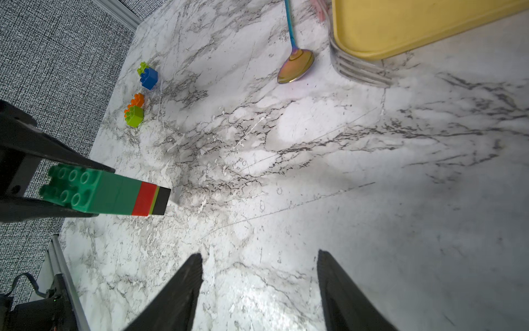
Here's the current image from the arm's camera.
The gripper-frame move from the fingertips to the spoon located at (300, 60) is 0.040 m right, 0.089 m up and 0.140 m forward.
Measured left/right from the fingertips, the green toy block located at (92, 191) sits 0.141 m left.
The fingertips would draw even with the green toy block located at (92, 191) after a forward move of 0.066 m.
